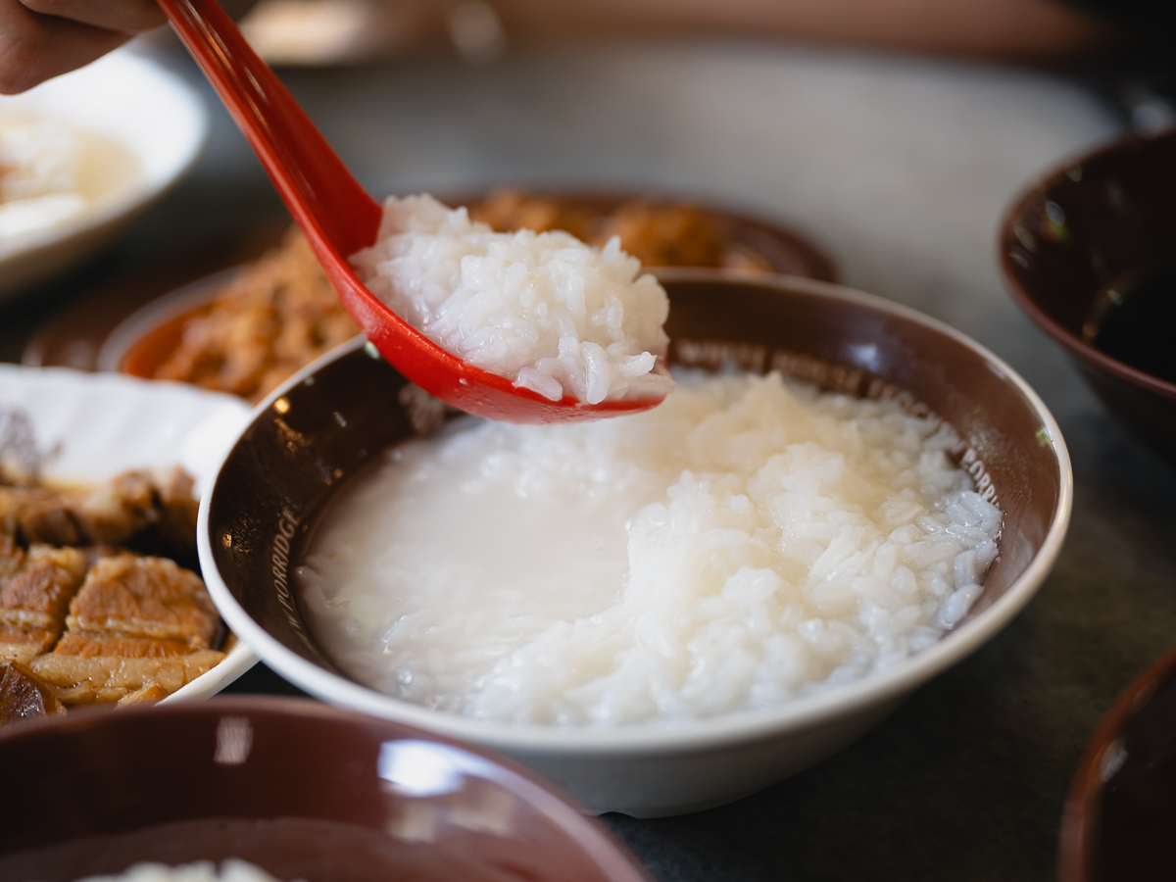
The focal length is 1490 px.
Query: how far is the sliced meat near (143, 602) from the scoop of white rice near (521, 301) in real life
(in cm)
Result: about 9.5 centimeters
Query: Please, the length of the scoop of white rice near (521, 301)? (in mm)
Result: about 62 millimeters
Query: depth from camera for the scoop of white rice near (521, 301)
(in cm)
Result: about 26.9 centimeters
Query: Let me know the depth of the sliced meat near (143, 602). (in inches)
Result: about 11.4 inches
